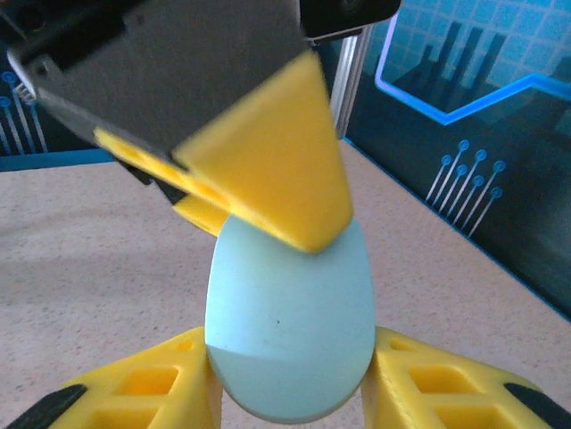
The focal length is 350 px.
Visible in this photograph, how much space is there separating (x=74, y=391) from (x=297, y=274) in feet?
0.162

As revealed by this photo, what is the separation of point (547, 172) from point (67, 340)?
25.49 inches

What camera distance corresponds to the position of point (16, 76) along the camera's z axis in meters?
0.565

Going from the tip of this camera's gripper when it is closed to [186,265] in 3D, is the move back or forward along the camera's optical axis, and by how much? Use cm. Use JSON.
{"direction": "forward", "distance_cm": 36.9}

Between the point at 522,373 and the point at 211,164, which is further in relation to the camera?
the point at 522,373

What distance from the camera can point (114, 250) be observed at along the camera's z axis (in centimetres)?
46.6

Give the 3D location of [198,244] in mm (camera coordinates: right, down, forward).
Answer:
(-126, 38, 498)

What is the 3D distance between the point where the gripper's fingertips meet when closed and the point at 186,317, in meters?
0.338

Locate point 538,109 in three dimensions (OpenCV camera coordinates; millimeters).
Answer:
(360, -155, 494)

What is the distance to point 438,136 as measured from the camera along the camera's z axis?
652mm

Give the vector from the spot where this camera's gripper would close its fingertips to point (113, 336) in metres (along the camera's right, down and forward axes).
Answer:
(-0.185, 0.091, 0.275)

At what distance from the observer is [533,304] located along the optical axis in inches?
19.53

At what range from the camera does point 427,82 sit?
654mm

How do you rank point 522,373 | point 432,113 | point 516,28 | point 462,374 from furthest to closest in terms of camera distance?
point 432,113, point 516,28, point 522,373, point 462,374

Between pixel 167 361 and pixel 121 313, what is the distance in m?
0.367

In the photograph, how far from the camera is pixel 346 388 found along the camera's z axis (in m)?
0.074

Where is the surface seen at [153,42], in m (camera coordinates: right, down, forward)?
(-0.027, -0.035, 0.070)

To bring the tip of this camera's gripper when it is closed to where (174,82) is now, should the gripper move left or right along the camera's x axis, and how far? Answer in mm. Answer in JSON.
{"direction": "left", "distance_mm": 23}

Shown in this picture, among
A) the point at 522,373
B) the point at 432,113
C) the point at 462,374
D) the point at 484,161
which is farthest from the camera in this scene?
the point at 432,113

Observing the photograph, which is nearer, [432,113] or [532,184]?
[532,184]

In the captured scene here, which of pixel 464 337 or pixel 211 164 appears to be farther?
pixel 464 337

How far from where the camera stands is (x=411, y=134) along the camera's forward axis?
2.322 feet

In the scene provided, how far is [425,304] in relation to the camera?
0.468 meters

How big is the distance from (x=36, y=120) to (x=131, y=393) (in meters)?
0.714

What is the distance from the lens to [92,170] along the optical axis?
0.607 metres

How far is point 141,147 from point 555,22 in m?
0.603

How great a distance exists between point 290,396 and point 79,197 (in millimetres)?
577
